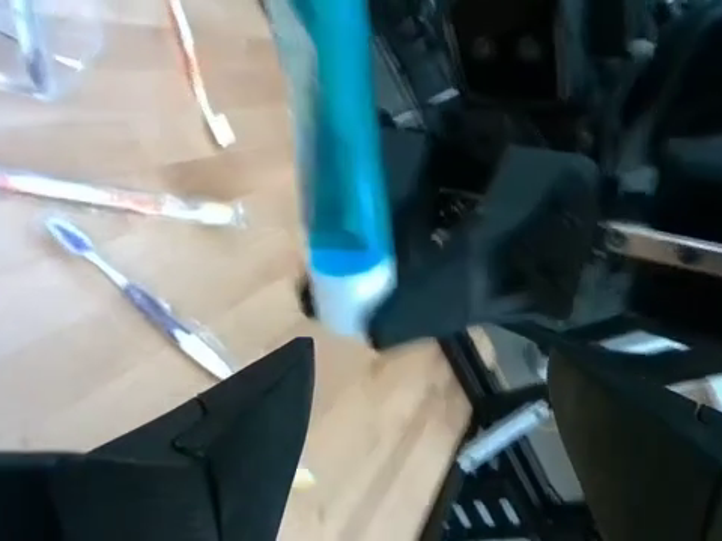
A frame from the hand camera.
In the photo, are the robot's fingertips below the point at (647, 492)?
no
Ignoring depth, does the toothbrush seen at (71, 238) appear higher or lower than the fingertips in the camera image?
higher
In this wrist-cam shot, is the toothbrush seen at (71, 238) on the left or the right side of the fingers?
left
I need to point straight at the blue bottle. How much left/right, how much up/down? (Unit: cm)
left: 2.4, up: 7.0
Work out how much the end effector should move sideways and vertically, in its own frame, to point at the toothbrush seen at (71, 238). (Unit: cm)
left: 24.0, down: 3.9
